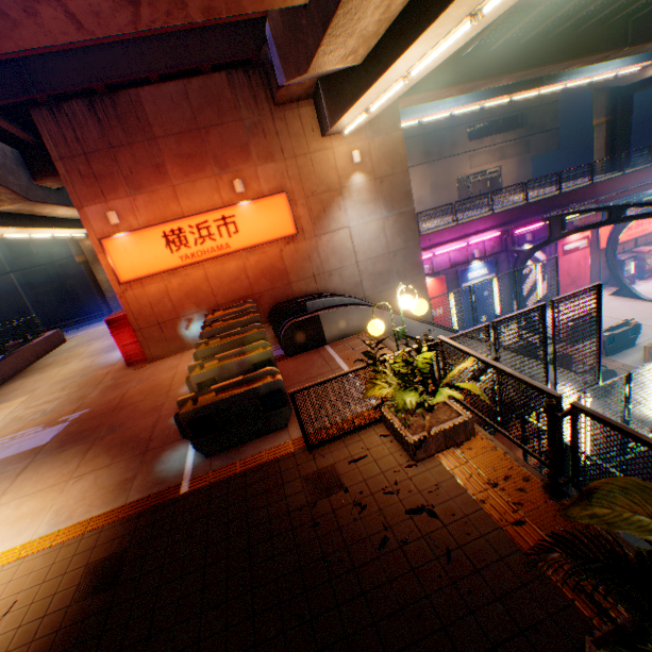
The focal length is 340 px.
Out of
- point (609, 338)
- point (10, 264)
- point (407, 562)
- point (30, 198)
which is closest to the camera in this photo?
point (407, 562)

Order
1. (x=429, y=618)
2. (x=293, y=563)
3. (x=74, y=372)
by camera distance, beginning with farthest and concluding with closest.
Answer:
1. (x=74, y=372)
2. (x=293, y=563)
3. (x=429, y=618)

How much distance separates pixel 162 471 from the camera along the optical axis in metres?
6.41

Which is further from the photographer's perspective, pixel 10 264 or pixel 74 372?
pixel 10 264

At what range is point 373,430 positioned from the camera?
599 cm

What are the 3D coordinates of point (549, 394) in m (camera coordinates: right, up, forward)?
(2.54, -0.78, 3.88)

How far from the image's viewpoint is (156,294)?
12764 millimetres

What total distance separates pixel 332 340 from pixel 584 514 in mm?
8590

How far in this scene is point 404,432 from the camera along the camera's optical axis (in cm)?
505

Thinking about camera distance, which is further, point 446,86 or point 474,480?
point 446,86

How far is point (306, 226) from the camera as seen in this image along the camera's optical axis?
1358cm

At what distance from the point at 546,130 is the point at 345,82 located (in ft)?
151

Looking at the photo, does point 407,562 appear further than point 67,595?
No

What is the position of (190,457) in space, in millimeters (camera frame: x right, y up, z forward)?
(-2636, -2577, 6593)

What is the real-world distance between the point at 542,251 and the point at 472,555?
75.8 feet

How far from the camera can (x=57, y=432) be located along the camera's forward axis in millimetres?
9265

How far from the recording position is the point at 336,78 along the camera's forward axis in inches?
396

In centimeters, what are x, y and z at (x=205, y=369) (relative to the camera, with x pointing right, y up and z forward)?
(-277, -101, 782)

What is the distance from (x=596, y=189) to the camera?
21894 millimetres

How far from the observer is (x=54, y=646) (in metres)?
3.83

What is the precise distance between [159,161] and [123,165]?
3.70 feet

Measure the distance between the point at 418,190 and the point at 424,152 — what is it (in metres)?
4.14

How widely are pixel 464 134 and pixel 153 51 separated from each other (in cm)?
3871
